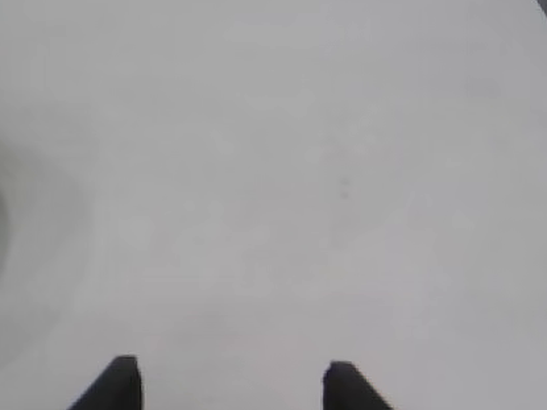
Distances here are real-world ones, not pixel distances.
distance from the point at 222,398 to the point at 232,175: 7 in
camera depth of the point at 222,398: 14 in
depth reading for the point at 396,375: 14 in
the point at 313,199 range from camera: 18 in
